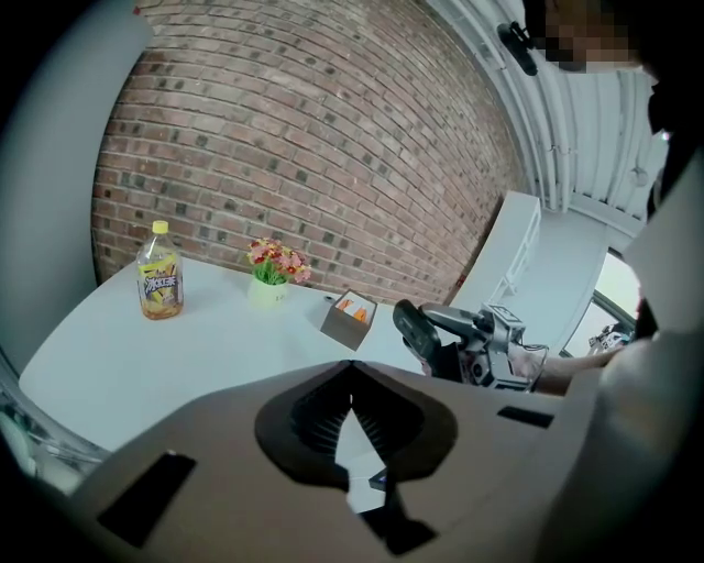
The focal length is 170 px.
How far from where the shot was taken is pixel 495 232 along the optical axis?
1.040 metres

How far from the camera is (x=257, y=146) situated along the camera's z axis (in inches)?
16.23

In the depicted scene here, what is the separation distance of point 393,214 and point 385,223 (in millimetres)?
58

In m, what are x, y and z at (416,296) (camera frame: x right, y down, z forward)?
(0.453, 0.111, 1.117)

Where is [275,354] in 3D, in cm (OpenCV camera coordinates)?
(-17.4, 16.9, 34.1)

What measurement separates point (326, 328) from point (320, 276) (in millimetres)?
314

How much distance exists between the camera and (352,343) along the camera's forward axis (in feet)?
1.542

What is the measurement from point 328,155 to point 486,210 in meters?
1.253

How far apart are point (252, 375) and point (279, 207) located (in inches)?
20.81

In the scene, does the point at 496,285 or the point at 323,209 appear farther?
the point at 496,285

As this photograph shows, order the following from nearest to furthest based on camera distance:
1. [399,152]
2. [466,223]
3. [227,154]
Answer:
[227,154] < [399,152] < [466,223]

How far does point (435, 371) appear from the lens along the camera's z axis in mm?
220

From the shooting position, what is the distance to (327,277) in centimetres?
75.6

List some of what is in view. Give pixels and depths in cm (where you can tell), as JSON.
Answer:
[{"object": "yellow-capped bottle", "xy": [158, 287]}, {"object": "brick wall", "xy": [329, 144], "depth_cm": 49.6}]

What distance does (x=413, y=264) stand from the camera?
3.118ft

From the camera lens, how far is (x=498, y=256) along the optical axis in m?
1.009

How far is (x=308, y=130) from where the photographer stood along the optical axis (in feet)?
1.462

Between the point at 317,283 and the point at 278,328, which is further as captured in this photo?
the point at 317,283
